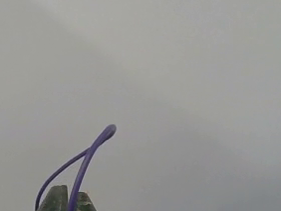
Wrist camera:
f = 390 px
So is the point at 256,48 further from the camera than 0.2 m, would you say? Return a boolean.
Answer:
true
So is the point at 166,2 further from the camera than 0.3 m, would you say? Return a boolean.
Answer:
true
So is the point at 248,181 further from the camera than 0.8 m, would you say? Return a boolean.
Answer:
false
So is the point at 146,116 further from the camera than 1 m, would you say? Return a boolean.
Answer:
false
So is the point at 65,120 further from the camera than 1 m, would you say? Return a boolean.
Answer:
false
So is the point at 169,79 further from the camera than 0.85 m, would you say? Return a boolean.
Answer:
false
